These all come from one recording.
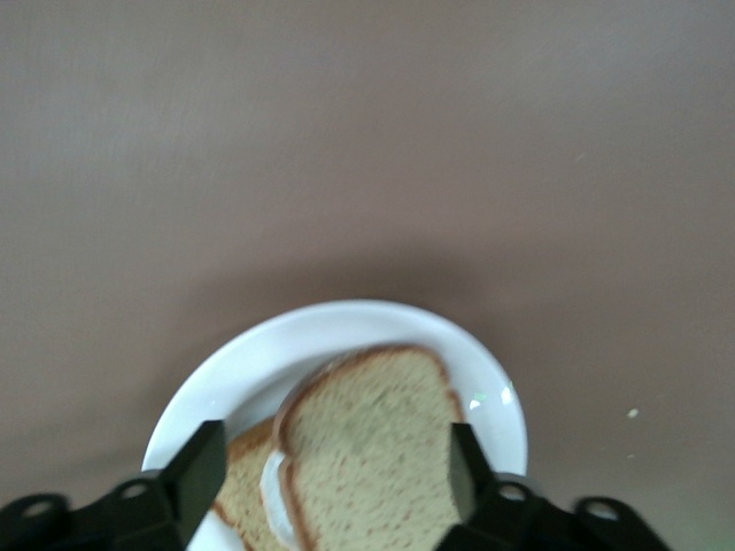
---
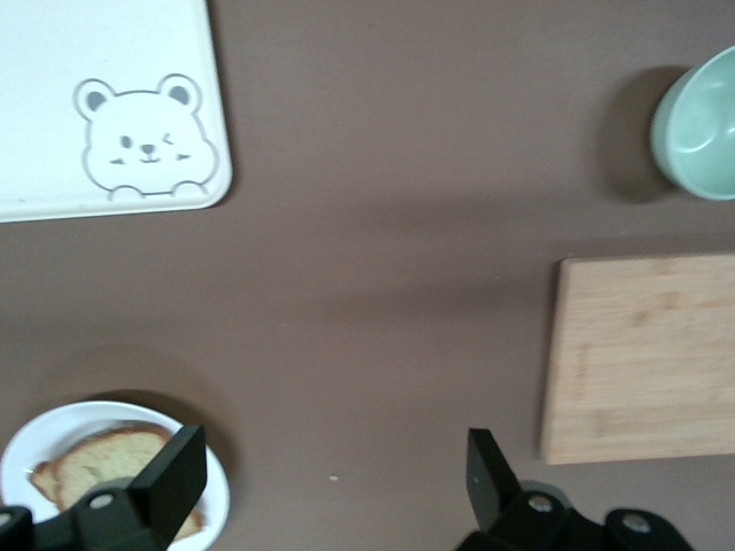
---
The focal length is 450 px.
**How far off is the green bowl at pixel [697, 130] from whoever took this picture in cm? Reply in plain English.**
Depth: 39.5 centimeters.

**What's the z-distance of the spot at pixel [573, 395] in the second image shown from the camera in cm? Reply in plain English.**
The spot at pixel [573, 395] in the second image shown sits about 47.2 centimeters away.

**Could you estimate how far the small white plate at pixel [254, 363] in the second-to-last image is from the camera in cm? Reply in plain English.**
I'd estimate 23.6 centimeters.

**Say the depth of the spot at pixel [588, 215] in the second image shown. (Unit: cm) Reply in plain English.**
The spot at pixel [588, 215] in the second image shown sits about 42.7 centimeters away.

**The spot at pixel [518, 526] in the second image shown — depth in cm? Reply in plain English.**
The spot at pixel [518, 526] in the second image shown sits about 9.6 centimeters away.

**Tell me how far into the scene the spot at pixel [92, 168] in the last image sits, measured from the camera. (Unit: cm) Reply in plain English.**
Looks like 39.2 centimeters.

